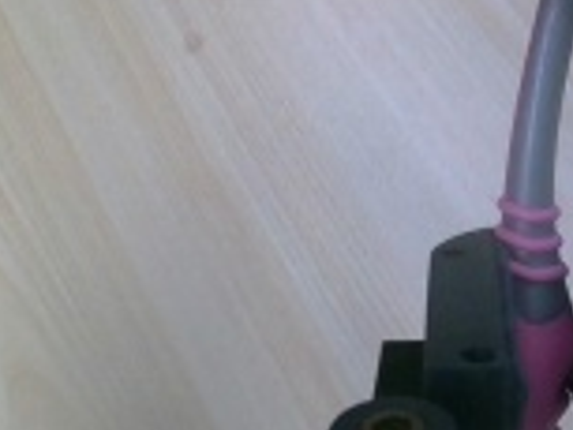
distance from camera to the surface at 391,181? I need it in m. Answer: Roughly 0.213 m.
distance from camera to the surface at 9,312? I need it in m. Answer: Roughly 0.227 m.
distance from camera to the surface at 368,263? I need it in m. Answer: Roughly 0.206 m.
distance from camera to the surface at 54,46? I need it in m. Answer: Roughly 0.256 m.
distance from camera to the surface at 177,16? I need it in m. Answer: Roughly 0.250 m.
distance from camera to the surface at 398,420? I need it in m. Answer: Roughly 0.069 m.
